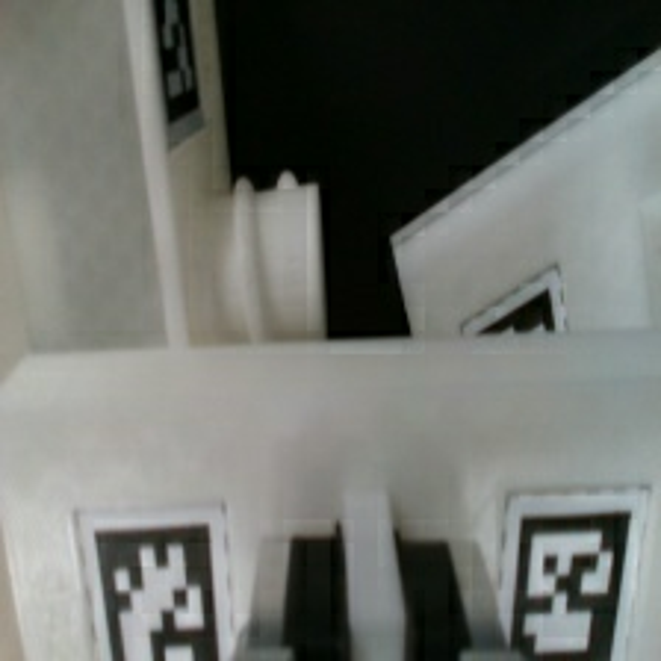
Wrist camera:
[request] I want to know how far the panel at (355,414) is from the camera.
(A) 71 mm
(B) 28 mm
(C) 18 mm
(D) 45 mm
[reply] (A) 71 mm
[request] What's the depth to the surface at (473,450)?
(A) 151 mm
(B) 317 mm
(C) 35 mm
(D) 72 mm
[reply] (D) 72 mm
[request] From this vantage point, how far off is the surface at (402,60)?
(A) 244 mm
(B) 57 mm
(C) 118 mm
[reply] (C) 118 mm
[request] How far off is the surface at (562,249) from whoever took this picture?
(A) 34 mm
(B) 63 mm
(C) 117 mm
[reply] (C) 117 mm
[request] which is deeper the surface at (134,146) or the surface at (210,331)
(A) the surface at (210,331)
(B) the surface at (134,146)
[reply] (B) the surface at (134,146)
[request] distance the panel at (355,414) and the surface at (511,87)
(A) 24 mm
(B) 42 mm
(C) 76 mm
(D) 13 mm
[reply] (C) 76 mm
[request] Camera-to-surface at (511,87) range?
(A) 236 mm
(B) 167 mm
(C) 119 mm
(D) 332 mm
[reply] (C) 119 mm
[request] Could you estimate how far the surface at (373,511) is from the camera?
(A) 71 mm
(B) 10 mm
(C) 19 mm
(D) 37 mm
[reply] (A) 71 mm
